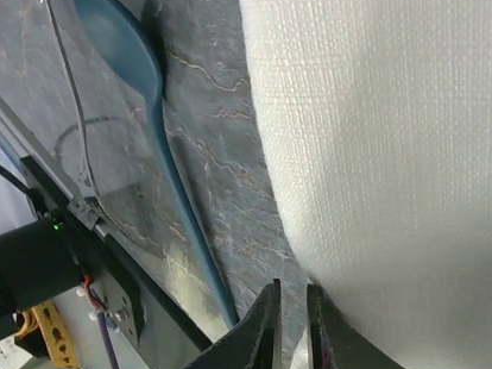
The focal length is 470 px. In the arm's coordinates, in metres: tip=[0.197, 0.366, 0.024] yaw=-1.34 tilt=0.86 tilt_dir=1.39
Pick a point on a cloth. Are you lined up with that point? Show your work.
Cloth: at (471, 110)
Going straight down, the gripper lands at: (321, 279)
Offset right in the image: about 0.043 m
Offset up in the image: about 0.068 m
Image right, in the arm's axes = (cos(yaw), sin(yaw)) = (cos(-1.34), sin(-1.34)) = (0.229, -0.973)
Image up, in the arm's axes = (-sin(yaw), cos(yaw)) = (0.973, 0.229)
Move = offset right * image right + offset up * image up = 0.043 * (0.229, -0.973) + 0.068 * (0.973, 0.229) = (0.076, -0.026) m
New position = tip + move = (0.197, 0.366) + (0.076, -0.026) = (0.273, 0.340) m
Length of the move = sqrt(0.076^2 + (-0.026)^2) = 0.080 m
Lined up (within 0.02 m)? 0.080 >= 0.02, so no
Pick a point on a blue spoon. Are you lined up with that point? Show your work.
Blue spoon: at (117, 36)
Going straight down, the gripper lands at: (321, 279)
Offset right in the image: about -0.091 m
Offset up in the image: about 0.068 m
Image right, in the arm's axes = (cos(yaw), sin(yaw)) = (cos(-1.34), sin(-1.34)) = (0.229, -0.973)
Image up, in the arm's axes = (-sin(yaw), cos(yaw)) = (0.973, 0.229)
Move = offset right * image right + offset up * image up = -0.091 * (0.229, -0.973) + 0.068 * (0.973, 0.229) = (0.045, 0.104) m
New position = tip + move = (0.197, 0.366) + (0.045, 0.104) = (0.242, 0.470) m
Length of the move = sqrt(0.045^2 + 0.104^2) = 0.113 m
Lined up (within 0.02 m)? 0.113 >= 0.02, so no
